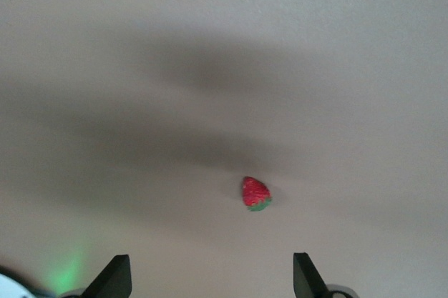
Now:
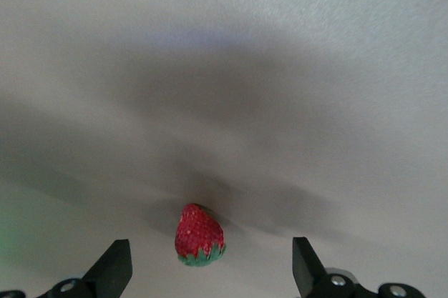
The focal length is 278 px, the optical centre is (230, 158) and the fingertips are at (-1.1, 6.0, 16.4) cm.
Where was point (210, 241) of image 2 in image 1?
[263, 196]
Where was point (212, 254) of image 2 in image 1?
[266, 202]
